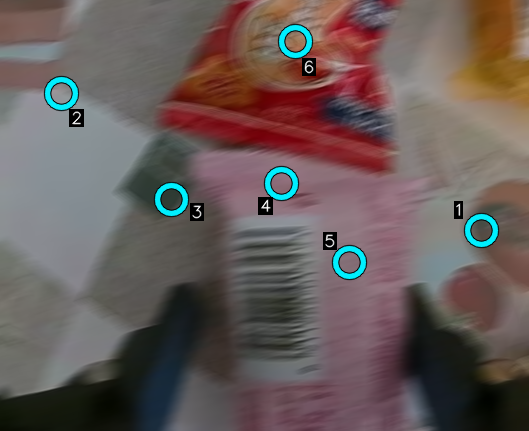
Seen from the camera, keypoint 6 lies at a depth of ten centimetres.
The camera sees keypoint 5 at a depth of ten centimetres.
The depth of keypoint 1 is thirteen centimetres.
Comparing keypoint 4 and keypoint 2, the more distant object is keypoint 2.
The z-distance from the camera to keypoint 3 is thirteen centimetres.
